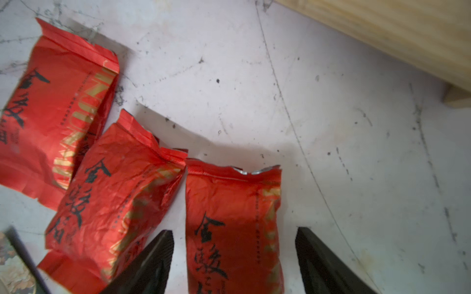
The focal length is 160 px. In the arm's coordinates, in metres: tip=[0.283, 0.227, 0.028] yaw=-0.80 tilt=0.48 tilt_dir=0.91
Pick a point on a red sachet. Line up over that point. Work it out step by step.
Red sachet: at (233, 199)
Going straight down, the gripper lands at: (234, 237)
Gap right in the image ≈ 0.000 m
Gap up in the image ≈ 0.023 m
Image right, in the arm's axes = (cos(yaw), sin(yaw)) = (cos(-0.80), sin(-0.80)) = (0.697, -0.717)
Image up, in the arm's axes = (-sin(yaw), cos(yaw)) = (0.717, 0.697)
Move = gap right × image right + gap up × image up = 0.000 × (0.697, -0.717) + 0.023 × (0.717, 0.697) = (0.016, 0.016) m
New position = tip + move = (0.283, 0.227) + (0.016, 0.016) = (0.299, 0.243) m
Distance to move = √(0.016² + 0.016²) = 0.023 m
Lined up before moving (within 0.02 m)? 0.023 ≥ 0.02, so no
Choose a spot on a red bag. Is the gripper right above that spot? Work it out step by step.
Red bag: at (56, 110)
Going straight down, the gripper lands at: (234, 237)
Gap right in the image ≈ -0.108 m
Gap up in the image ≈ 0.068 m
Image right, in the arm's axes = (cos(yaw), sin(yaw)) = (cos(-0.80), sin(-0.80)) = (0.697, -0.717)
Image up, in the arm's axes = (-sin(yaw), cos(yaw)) = (0.717, 0.697)
Move = gap right × image right + gap up × image up = -0.108 × (0.697, -0.717) + 0.068 × (0.717, 0.697) = (-0.027, 0.125) m
New position = tip + move = (0.283, 0.227) + (-0.027, 0.125) = (0.256, 0.352) m
Distance to move = √((-0.027)² + 0.125²) = 0.128 m
Lined up (within 0.02 m)? 0.128 ≥ 0.02, so no
